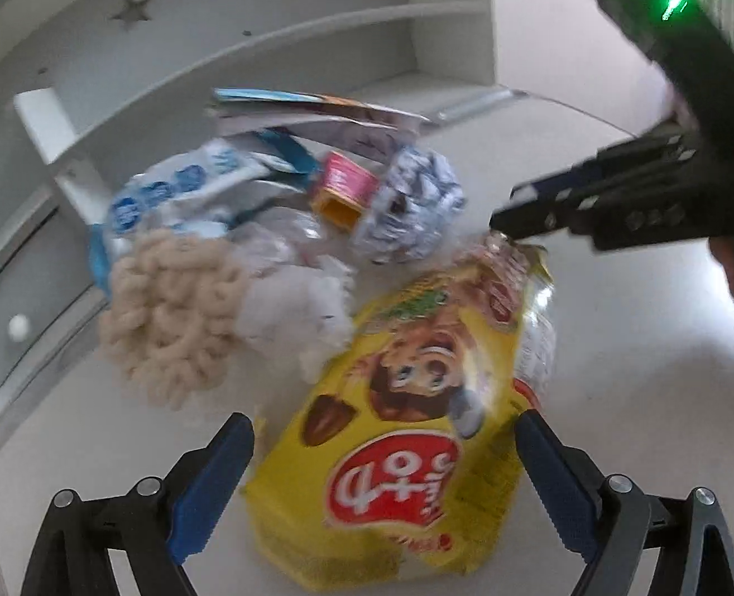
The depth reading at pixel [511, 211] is 15.7cm.
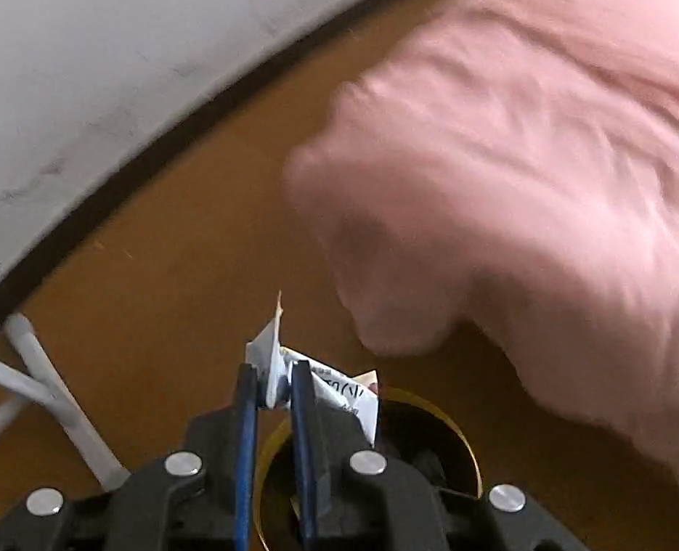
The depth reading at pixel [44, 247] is 81.2cm.
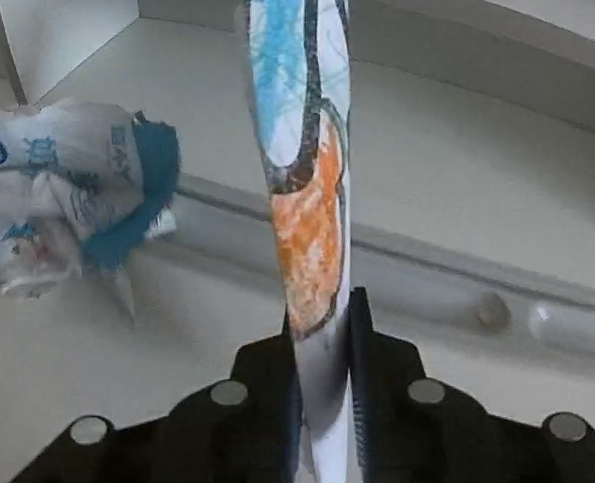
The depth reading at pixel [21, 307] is 19.1cm.
